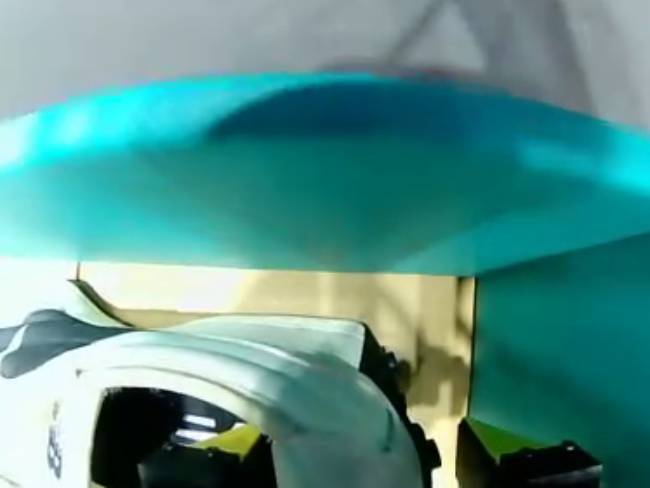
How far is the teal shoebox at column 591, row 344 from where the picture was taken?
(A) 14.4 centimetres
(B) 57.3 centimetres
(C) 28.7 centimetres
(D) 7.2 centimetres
D

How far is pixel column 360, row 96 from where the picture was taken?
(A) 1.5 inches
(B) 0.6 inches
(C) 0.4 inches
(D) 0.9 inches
A

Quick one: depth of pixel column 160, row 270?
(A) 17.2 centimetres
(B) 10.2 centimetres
A

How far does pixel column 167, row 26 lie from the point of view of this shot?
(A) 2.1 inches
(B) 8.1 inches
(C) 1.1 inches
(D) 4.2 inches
B

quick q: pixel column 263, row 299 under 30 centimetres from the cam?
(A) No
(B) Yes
B

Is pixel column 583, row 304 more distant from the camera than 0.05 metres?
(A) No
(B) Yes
B

